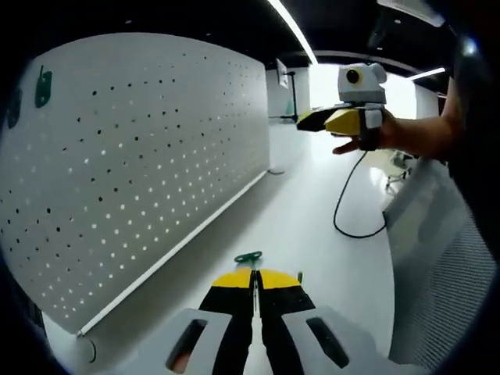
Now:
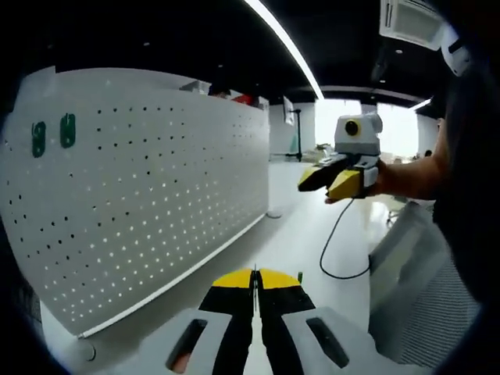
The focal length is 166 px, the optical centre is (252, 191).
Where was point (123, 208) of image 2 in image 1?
[104, 166]
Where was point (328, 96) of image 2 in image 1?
[322, 61]
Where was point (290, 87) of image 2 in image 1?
[283, 51]
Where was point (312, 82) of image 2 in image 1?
[306, 46]
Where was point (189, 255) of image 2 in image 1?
[187, 217]
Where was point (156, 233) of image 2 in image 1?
[146, 194]
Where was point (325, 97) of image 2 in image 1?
[319, 61]
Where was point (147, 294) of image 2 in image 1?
[142, 271]
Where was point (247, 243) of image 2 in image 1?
[250, 201]
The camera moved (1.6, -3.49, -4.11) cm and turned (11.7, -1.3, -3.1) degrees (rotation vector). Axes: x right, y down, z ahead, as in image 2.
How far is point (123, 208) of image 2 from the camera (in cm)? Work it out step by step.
In image 1: (104, 166)
Lens distortion: too large to triangulate
Depth ≈ 19.0 cm
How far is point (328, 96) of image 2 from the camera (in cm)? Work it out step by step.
In image 1: (322, 61)
Lens distortion: too large to triangulate
Depth ≈ 425.9 cm
